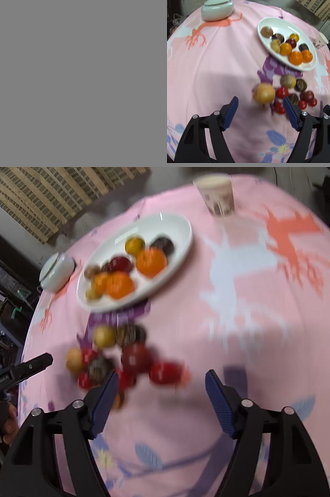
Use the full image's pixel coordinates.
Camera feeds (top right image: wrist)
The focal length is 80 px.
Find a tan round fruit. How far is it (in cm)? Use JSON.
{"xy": [264, 93], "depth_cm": 15.4}
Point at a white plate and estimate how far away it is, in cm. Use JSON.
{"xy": [310, 68], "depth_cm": 21.5}
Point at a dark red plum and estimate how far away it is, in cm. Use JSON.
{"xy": [291, 41], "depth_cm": 22.1}
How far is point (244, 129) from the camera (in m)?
0.144
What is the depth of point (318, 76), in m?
0.269
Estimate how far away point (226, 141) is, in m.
0.120
